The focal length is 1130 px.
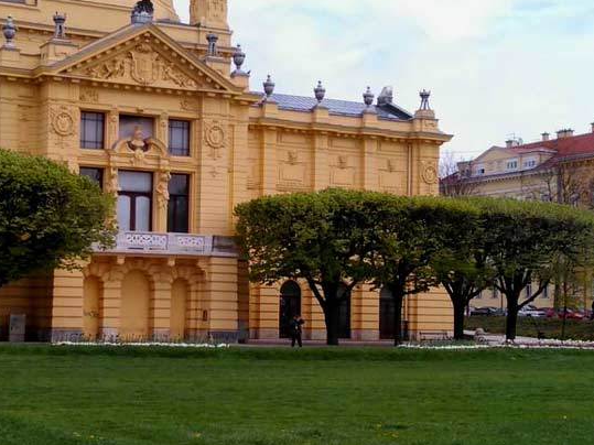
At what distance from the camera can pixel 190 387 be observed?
25.6m

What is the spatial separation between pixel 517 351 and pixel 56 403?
27862mm

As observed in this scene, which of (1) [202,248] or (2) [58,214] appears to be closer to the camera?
(2) [58,214]

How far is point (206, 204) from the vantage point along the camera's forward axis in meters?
57.2

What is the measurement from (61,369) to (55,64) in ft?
82.2

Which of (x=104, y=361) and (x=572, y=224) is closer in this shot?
(x=104, y=361)

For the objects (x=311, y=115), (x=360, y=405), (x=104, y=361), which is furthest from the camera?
(x=311, y=115)

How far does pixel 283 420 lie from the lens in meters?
18.8

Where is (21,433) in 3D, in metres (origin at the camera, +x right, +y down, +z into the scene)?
(-3.86, 2.96, 15.61)

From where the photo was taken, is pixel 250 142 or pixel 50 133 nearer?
pixel 50 133

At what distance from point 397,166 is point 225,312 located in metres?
16.3

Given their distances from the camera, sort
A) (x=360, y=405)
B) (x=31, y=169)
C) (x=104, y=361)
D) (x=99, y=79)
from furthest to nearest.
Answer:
(x=99, y=79) > (x=31, y=169) > (x=104, y=361) > (x=360, y=405)

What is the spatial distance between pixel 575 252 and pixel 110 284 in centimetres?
2406

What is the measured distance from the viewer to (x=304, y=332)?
2513 inches

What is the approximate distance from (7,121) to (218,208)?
11.5 m

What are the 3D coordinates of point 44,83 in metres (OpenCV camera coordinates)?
(-11.97, -6.61, 52.96)

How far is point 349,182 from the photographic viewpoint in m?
65.8

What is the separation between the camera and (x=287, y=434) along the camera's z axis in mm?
16585

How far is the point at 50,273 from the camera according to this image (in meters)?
52.2

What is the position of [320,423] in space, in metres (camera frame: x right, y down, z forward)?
(0.36, 3.24, 18.35)

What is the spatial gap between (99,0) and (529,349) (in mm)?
29992

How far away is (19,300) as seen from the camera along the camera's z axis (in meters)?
53.8

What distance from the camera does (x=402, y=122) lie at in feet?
223
